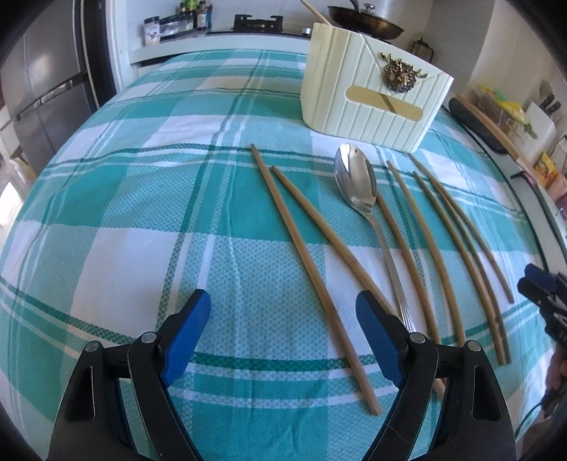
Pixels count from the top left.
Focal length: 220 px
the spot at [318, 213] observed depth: 6.2 in
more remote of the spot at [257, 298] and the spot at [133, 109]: the spot at [133, 109]
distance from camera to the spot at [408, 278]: 5.5 in
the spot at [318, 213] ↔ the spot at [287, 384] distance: 4.6 in
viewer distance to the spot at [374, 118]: 8.0 in
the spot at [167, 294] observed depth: 4.6 in
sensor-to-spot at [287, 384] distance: 3.8 in
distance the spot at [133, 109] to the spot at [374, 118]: 13.3 in
